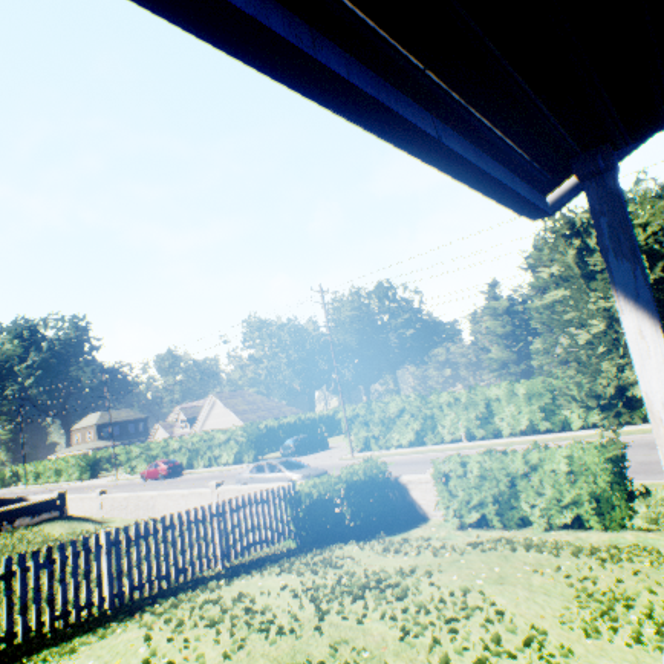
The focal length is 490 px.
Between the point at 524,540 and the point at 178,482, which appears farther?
the point at 178,482

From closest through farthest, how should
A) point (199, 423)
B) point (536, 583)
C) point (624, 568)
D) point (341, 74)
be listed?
point (341, 74)
point (536, 583)
point (624, 568)
point (199, 423)

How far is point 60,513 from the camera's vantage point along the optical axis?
22834 millimetres

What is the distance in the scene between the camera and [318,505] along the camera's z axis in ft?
39.2

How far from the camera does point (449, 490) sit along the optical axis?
505 inches

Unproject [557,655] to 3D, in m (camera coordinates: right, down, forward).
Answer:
(2.29, 3.31, 5.15)

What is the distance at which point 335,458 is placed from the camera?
112 feet

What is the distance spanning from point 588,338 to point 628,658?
625 cm

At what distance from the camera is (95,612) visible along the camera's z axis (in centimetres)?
758

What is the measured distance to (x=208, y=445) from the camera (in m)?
46.6

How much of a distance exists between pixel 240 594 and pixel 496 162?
7.16m

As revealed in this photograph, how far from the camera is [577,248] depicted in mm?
10588

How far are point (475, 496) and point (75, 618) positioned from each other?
29.1 feet

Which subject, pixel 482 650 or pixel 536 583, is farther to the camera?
pixel 536 583

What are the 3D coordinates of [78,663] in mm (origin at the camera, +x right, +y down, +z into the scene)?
(-3053, 3982, 5705)

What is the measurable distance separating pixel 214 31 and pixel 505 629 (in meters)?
6.20

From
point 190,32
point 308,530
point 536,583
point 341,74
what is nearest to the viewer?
point 190,32

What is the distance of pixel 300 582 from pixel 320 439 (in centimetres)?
3583

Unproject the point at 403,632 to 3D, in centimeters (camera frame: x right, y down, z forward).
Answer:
(74, 322, 529)

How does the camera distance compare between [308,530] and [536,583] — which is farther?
[308,530]

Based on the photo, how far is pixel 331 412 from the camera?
208 feet

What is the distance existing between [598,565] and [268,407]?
56.0 meters

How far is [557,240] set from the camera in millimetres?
11175
